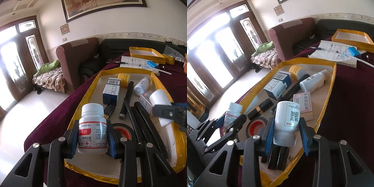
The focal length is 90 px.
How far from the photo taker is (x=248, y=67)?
2840 mm

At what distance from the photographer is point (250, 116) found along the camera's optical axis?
202mm

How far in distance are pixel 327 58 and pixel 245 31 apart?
3.109 metres

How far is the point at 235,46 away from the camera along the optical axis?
2315 mm

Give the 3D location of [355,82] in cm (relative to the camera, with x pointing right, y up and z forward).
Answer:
(19.3, 3.1, 16.6)

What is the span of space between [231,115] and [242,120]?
24mm

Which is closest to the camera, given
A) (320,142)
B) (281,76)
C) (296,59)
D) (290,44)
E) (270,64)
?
(320,142)

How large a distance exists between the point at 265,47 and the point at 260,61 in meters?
0.448

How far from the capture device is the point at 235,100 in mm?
1933

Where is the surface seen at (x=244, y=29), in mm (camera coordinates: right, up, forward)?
(-1252, 2151, 2214)

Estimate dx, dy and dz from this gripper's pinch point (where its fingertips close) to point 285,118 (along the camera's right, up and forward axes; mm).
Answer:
(-5, 11, -25)

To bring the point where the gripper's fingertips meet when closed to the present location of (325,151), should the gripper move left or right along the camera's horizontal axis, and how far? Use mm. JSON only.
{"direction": "right", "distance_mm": 24}

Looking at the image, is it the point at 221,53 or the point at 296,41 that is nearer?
the point at 296,41

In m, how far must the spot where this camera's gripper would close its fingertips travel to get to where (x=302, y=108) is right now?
0.035

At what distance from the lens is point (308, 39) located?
1.193 metres

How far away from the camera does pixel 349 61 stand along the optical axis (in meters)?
0.214

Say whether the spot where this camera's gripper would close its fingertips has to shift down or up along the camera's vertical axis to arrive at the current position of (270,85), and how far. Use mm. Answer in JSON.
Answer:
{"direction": "up", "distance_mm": 61}

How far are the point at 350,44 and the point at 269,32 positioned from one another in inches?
44.88

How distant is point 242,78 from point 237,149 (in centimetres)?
285.7

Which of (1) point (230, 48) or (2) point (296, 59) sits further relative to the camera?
(1) point (230, 48)

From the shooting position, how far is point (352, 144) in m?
0.092

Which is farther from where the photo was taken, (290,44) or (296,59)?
(290,44)

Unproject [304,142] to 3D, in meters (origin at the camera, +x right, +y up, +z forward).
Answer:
(0.023, -0.048, 0.075)

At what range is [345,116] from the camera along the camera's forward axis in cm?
13.1

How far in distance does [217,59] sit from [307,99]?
304.4 cm

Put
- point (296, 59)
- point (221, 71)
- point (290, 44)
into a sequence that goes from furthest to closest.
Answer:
1. point (221, 71)
2. point (290, 44)
3. point (296, 59)

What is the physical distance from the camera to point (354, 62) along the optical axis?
0.203 m
